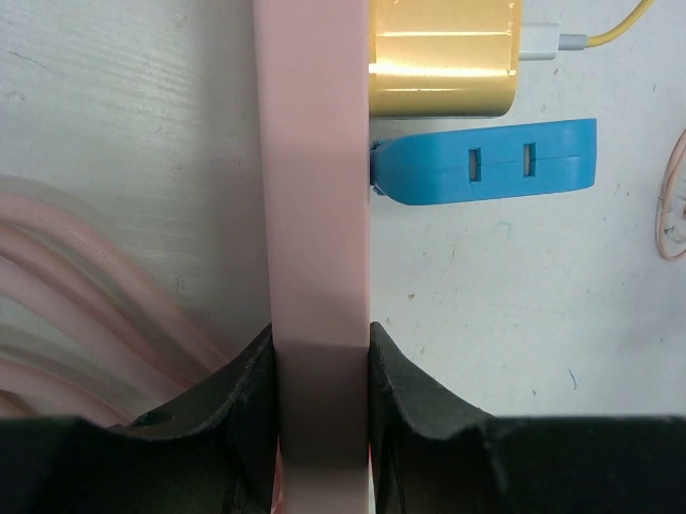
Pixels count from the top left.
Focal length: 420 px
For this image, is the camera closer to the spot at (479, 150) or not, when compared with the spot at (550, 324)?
Yes.

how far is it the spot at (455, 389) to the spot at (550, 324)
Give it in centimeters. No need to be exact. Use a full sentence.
The 3D distance between the spot at (455, 389) and the spot at (550, 324) comes to 8 cm.

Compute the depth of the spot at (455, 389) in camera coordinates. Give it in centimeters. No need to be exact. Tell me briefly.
The depth at the spot at (455, 389) is 23 cm.

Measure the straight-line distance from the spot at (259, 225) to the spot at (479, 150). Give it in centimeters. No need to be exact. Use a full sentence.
Measured in 3D, the distance from the spot at (259, 225) to the spot at (479, 150) is 8 cm.

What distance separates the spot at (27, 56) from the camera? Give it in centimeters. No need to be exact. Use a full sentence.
The spot at (27, 56) lies at roughly 10 cm from the camera.

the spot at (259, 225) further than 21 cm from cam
No.

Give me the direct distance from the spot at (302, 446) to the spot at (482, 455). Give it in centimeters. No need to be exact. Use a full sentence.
The spot at (302, 446) and the spot at (482, 455) sit about 9 cm from each other.

